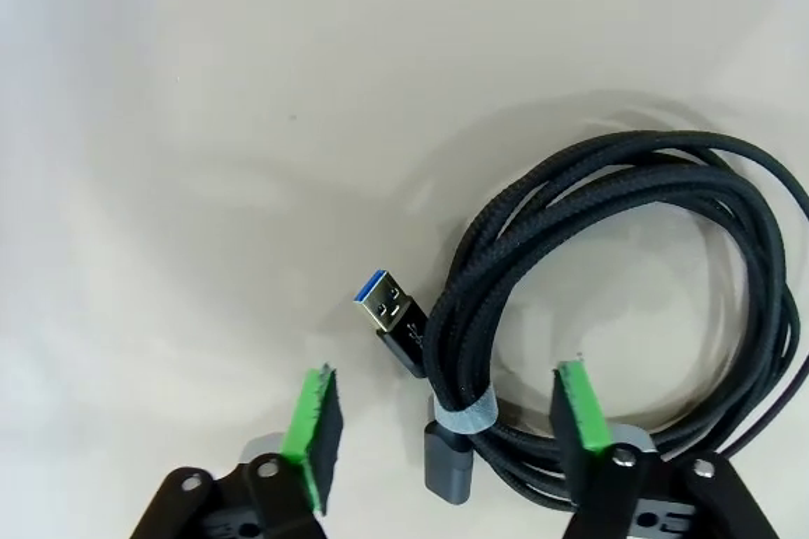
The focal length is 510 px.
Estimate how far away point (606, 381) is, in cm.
16.8
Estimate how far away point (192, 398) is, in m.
0.162
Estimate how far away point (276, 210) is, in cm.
13.9
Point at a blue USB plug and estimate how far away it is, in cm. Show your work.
Pixel: (387, 311)
Edge pixels: (382, 339), (420, 308)
Size in pixels = √((420 - 382)² + (339 - 308)²) = 49 px
Real size ≈ 1.4 cm
Distance from the camera = focal length × real size / size in pixels = 510 × 1.4 / 49 = 14.6 cm
